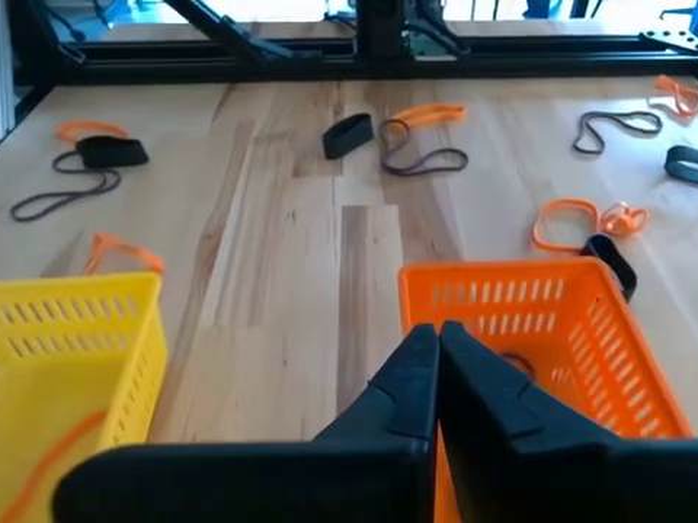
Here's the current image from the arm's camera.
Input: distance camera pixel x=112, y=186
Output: 404 millimeters
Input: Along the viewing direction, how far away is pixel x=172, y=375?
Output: 278 millimeters
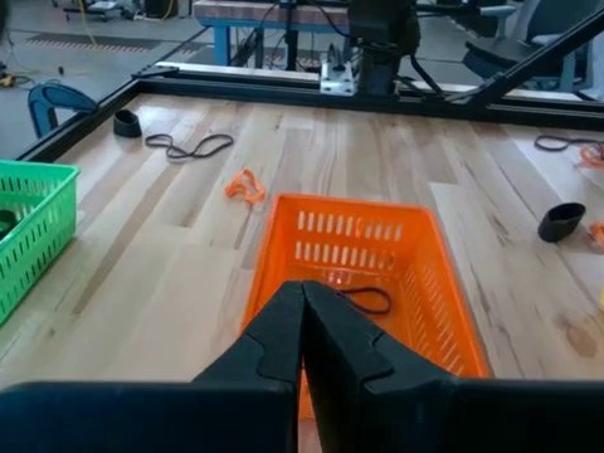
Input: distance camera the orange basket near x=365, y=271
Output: 314 millimeters
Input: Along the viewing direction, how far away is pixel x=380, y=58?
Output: 589 millimeters
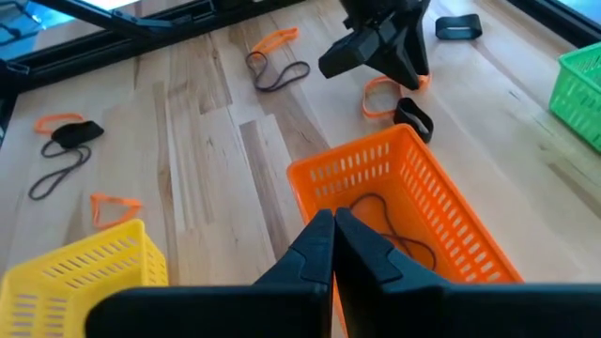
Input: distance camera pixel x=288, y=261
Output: 66 millimeters
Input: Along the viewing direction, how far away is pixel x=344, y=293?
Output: 83 millimeters
